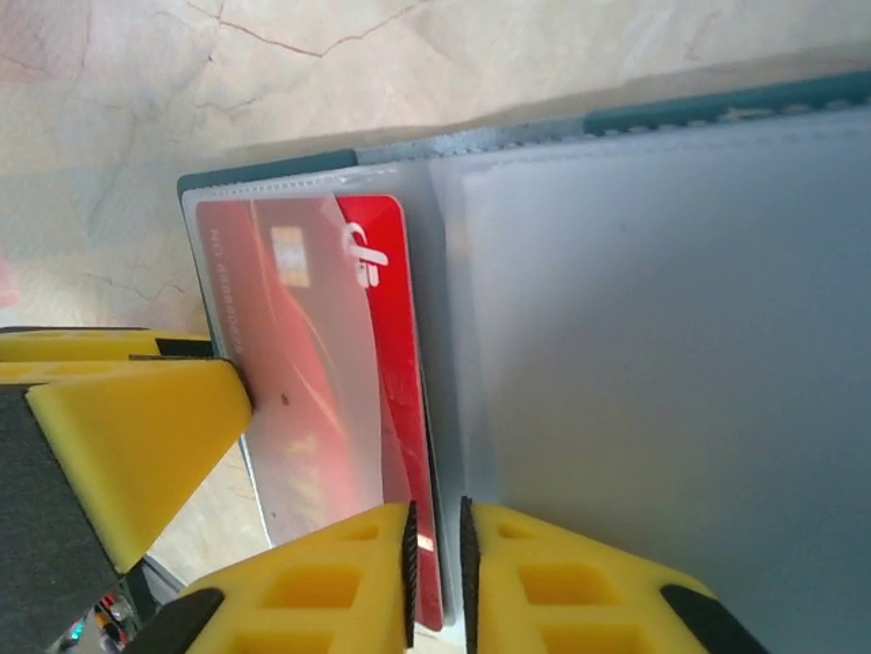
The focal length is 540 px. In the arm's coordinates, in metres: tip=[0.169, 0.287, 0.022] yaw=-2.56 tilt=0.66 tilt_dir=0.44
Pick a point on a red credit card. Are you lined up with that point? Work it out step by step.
Red credit card: pixel (388, 341)
Going straight down, the gripper lands at: (477, 493)
Gap right in the image ≈ -0.012 m
Gap up in the image ≈ 0.032 m
Image right, in the arm's axes = (cos(yaw), sin(yaw)) = (cos(-2.56), sin(-2.56)) = (-0.836, -0.549)
Image up, in the arm's axes = (-sin(yaw), cos(yaw)) = (0.549, -0.836)
Move = gap right × image right + gap up × image up = -0.012 × (-0.836, -0.549) + 0.032 × (0.549, -0.836) = (0.028, -0.020) m
Goal = tip + move = (0.169, 0.287) + (0.028, -0.020) = (0.197, 0.267) m
Distance to move = √(0.028² + (-0.020)²) = 0.034 m
Lined up (within 0.02 m)? 0.034 ≥ 0.02, so no
